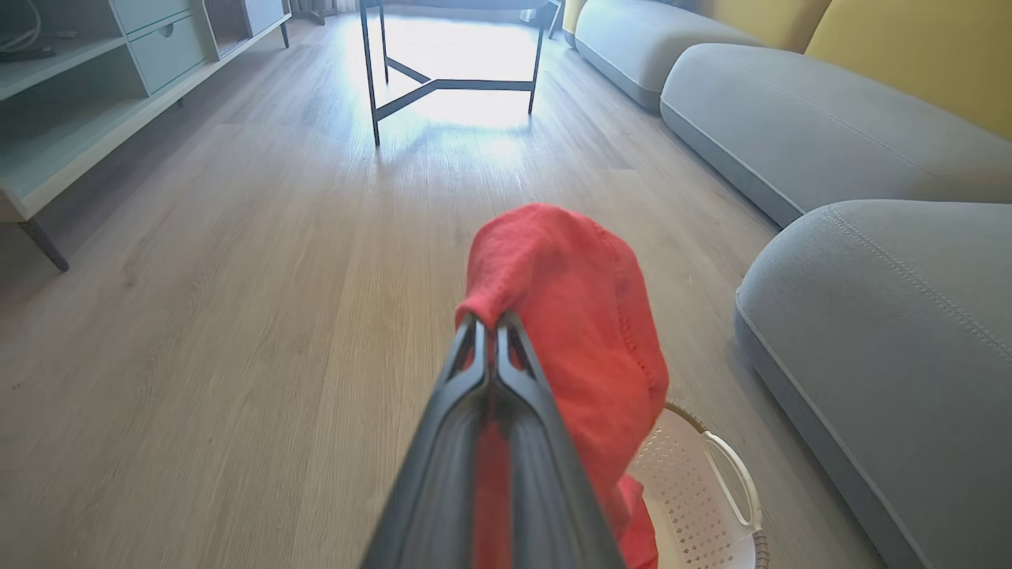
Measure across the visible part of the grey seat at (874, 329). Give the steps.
Real size ≈ 47.2 cm
Edge pixels: (874, 200), (874, 541)
Apparent size = 541 − 200 = 341 px
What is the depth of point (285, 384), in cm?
65.6
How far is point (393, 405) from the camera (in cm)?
64.3
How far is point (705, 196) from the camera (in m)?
1.25
